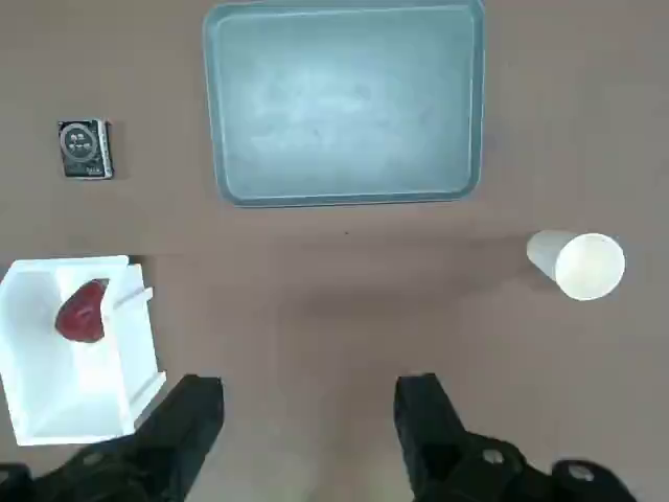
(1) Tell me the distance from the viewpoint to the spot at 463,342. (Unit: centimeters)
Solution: 59.2
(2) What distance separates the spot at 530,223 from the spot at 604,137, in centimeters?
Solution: 14.2
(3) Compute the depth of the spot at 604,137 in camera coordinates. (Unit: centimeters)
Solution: 52.5
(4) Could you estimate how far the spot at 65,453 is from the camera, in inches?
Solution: 25.2
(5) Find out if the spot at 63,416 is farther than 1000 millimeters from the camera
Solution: nope
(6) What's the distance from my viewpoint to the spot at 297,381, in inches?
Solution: 24.1
